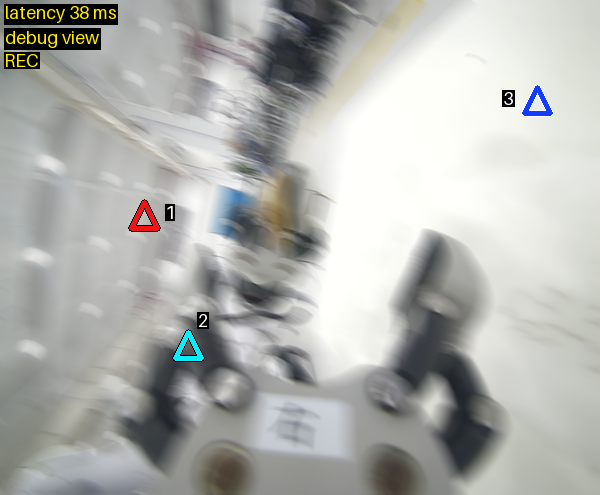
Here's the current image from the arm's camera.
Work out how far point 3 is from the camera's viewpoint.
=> About 181 millimetres.
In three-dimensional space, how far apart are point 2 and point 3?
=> About 303 millimetres.
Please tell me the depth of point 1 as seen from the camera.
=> About 5154 millimetres.
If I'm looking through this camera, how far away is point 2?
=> About 69 millimetres.
